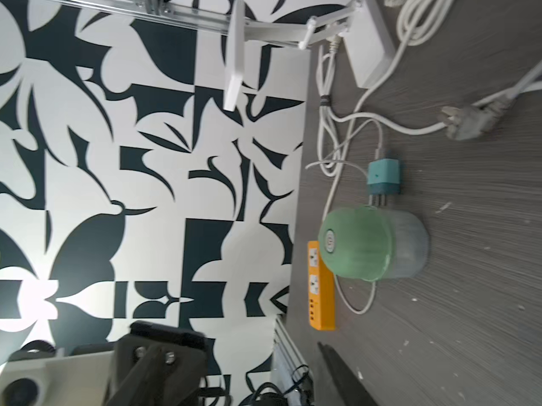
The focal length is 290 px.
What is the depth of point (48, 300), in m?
0.720
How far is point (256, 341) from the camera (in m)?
0.850
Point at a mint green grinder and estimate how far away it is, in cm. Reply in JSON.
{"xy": [374, 243], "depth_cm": 32.7}
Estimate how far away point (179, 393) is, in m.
0.180
